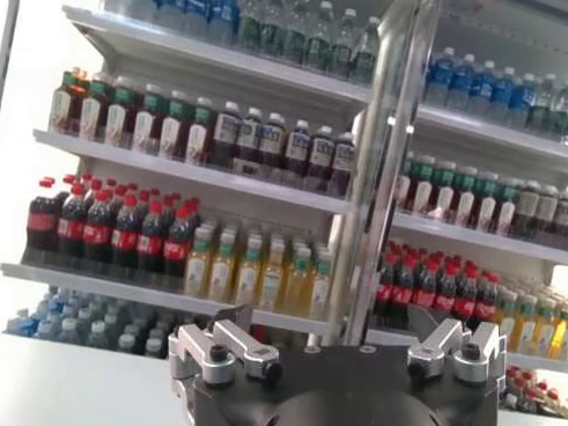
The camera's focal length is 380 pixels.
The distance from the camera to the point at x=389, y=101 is 1022 millimetres.
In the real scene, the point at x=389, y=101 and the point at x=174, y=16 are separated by 661 millimetres, point to point.
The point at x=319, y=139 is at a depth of 1126 millimetres.
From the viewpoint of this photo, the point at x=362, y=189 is 1057 millimetres away.
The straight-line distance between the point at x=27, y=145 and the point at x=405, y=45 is 1463 millimetres.
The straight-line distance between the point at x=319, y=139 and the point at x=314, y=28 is 335 millimetres.
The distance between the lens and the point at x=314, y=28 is 1142 millimetres.
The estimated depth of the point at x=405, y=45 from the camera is 1004 millimetres.
